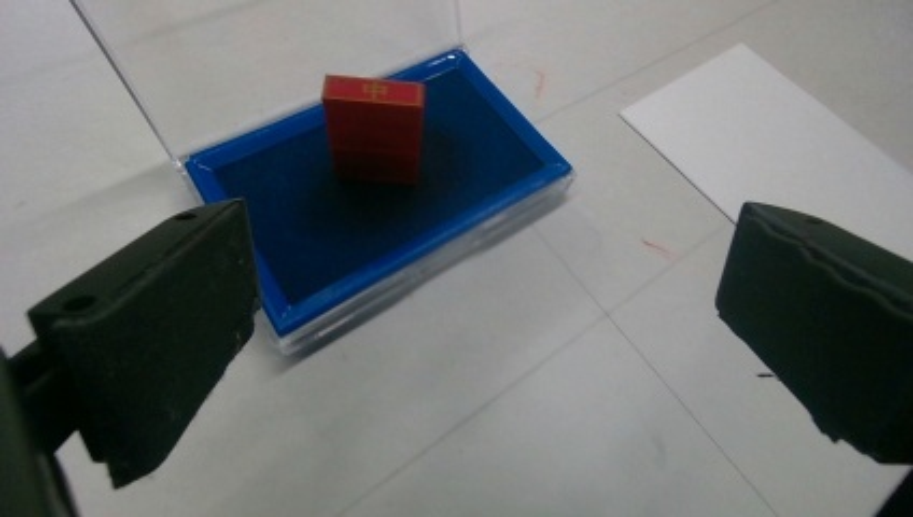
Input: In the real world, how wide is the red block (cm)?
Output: About 3.4 cm
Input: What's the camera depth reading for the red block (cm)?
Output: About 16.3 cm
